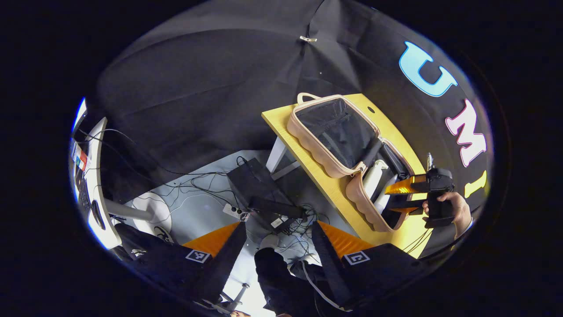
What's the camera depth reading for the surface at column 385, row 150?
16.5 in
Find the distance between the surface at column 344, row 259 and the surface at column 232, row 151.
41.2 in
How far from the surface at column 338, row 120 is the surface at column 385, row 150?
8.9 in
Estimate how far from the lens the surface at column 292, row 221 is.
25.2 in
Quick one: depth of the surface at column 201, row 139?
29.6 in
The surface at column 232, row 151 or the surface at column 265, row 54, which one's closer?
The surface at column 265, row 54
